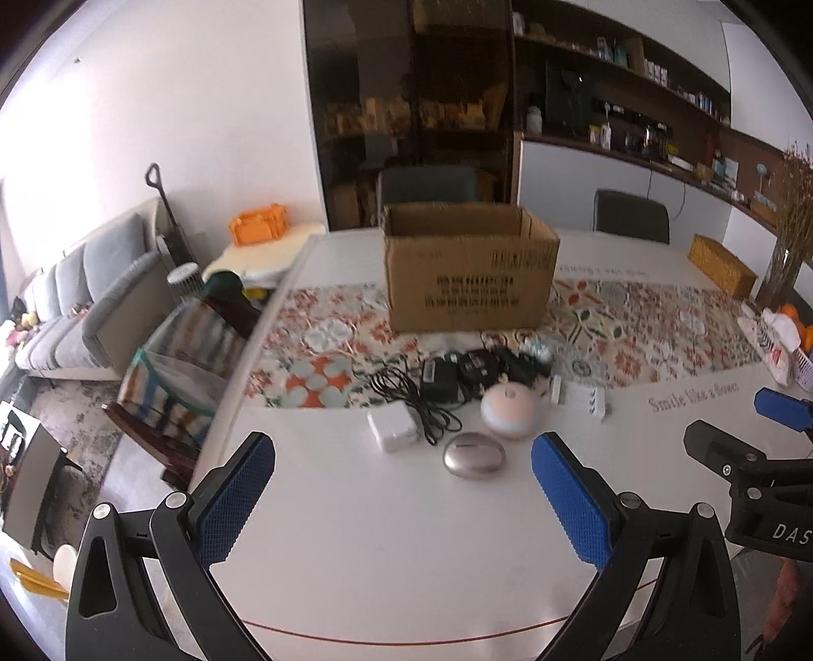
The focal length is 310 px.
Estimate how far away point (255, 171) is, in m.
1.434
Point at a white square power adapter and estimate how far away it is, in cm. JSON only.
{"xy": [394, 427], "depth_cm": 31.3}
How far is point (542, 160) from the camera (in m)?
1.025
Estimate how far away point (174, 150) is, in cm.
125.1
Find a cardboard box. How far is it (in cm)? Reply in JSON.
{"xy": [475, 265], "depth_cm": 37.7}
